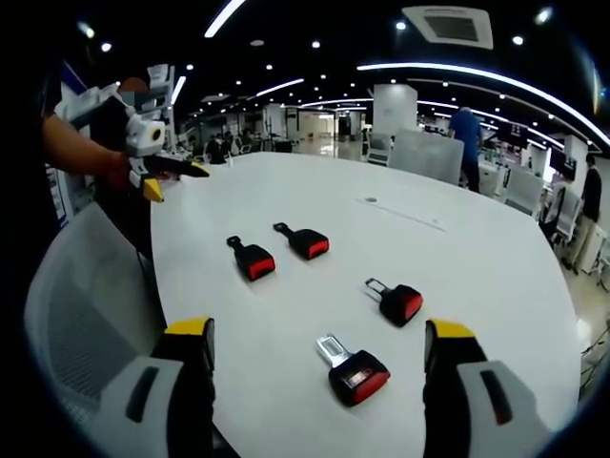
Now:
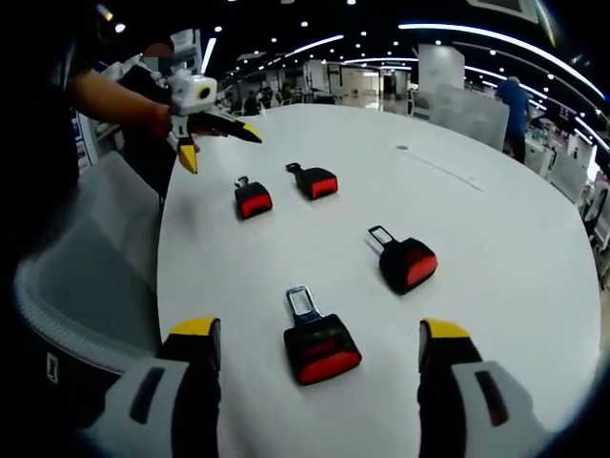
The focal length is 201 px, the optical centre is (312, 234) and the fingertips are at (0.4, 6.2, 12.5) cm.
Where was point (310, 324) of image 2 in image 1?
[347, 360]
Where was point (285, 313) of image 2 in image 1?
[318, 357]
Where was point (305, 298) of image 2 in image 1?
[334, 342]
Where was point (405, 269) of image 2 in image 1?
[402, 308]
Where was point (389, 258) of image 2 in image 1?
[387, 302]
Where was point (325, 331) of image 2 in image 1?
[360, 362]
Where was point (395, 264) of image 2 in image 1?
[392, 307]
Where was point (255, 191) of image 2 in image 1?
[258, 254]
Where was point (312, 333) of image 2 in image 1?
[350, 366]
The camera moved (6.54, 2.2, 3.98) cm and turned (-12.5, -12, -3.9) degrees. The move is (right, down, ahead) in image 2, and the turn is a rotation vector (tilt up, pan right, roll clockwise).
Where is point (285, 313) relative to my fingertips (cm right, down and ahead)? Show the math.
In image 1: (318, 357)
Lens distortion: noticeable, but triangulation still works here
With the camera's turn undone = (318, 357) rotated by (12.5, 12, 3.9) degrees = (352, 307)
Parallax in x = 352 - 285 = 67 px
Pixels from centre = 352 - 312 = 40 px
Depth = (focal length * move right - pixels from centre * move ahead) / parallax = (201 * 6.54 - 40 * 3.98) / 67 = (1314.54 - 159.2) / 67 = 1155.34 / 67 = 17.2 cm
Right of the camera ~ -2.5 cm
Down from the camera ~ 7.2 cm
Offset = (right, down, depth) - fingertips = (-2.5, 7.2, 17.2) - (0.4, 6.2, 12.5) = (-2.9, 1.0, 4.7) cm
If I closed now, would that point be between the fingertips? no
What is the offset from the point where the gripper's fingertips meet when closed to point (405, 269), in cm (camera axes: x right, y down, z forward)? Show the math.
In image 1: (402, 308)
Lens distortion: too large to triangulate
Depth ~ 16.7 cm
Right of the camera ~ 8.4 cm
Down from the camera ~ 3.2 cm
Offset = (right, down, depth) - fingertips = (8.4, 3.2, 16.7) - (0.4, 6.2, 12.5) = (8.0, -3.0, 4.2) cm
If I closed now, would that point be between the fingertips? no
